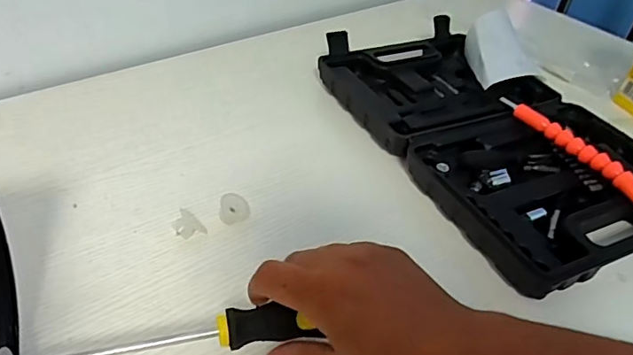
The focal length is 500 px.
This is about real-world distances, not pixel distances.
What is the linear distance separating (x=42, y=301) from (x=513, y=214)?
0.35 m

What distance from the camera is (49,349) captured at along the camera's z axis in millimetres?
307

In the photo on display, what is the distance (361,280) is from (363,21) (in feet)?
2.00

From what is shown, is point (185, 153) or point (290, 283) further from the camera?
point (185, 153)

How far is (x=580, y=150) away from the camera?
0.45m

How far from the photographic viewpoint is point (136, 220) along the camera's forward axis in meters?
0.40

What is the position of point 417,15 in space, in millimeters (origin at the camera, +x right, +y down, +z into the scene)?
(153, -246, 769)

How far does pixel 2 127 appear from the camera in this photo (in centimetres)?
47.3

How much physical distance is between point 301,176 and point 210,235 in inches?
4.21

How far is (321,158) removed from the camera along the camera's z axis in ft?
1.59

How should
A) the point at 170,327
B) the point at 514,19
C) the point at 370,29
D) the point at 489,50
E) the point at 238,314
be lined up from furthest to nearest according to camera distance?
the point at 514,19
the point at 370,29
the point at 489,50
the point at 170,327
the point at 238,314

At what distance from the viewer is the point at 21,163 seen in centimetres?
43.5

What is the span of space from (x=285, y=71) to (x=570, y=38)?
1.685 feet

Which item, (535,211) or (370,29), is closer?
(535,211)

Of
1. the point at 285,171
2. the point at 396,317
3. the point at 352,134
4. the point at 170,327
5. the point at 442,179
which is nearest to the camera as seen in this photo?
the point at 396,317

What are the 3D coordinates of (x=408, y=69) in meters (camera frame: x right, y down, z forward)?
(0.103, -0.122, 0.569)

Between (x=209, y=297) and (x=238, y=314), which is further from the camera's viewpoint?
(x=209, y=297)

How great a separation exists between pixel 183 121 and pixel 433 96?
26.4cm

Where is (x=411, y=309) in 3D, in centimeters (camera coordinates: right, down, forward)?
(4.7, 6.6, 25.4)

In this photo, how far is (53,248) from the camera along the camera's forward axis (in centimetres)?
36.8

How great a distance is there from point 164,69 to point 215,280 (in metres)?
0.33

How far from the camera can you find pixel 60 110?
505 mm

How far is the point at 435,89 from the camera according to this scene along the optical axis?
0.56 meters
